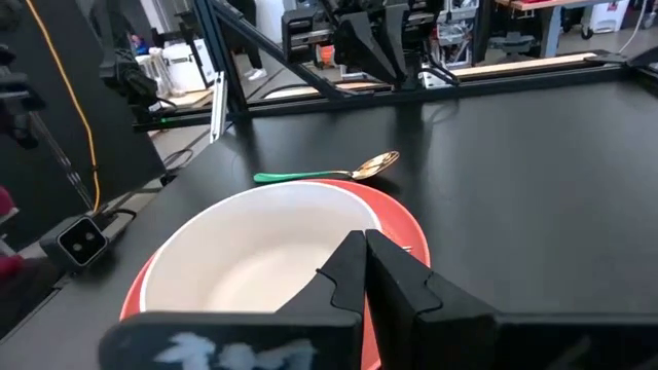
<question>What depth does the camera see pixel (188,78) at?</question>
<answer>Maybe 367.4 cm.</answer>
<question>I'd like to know the distance between pixel (583,102) and pixel (188,78).</question>
<answer>My estimate is 386.6 cm.</answer>
<question>Depth estimate for pixel (89,138), please.</question>
<answer>Its depth is about 203.2 cm.</answer>
<question>Which is closest to the camera between pixel (519,64) and pixel (234,261)?</question>
<answer>Closer: pixel (234,261)</answer>
<question>Need the farther of pixel (172,265) and pixel (637,69) from the camera.</question>
<answer>Farther: pixel (637,69)</answer>
